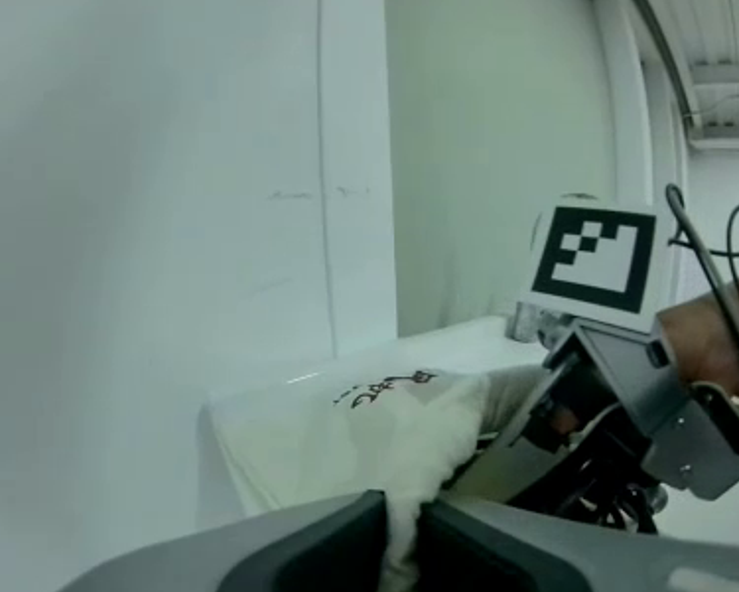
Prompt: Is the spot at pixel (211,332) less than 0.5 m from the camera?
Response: Yep

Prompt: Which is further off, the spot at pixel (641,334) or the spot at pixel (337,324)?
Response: The spot at pixel (337,324)

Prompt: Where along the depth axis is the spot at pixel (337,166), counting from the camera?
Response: Approximately 0.345 m

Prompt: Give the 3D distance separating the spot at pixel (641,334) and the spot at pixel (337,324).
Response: Approximately 0.308 m

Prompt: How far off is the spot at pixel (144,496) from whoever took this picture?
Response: Approximately 0.255 m

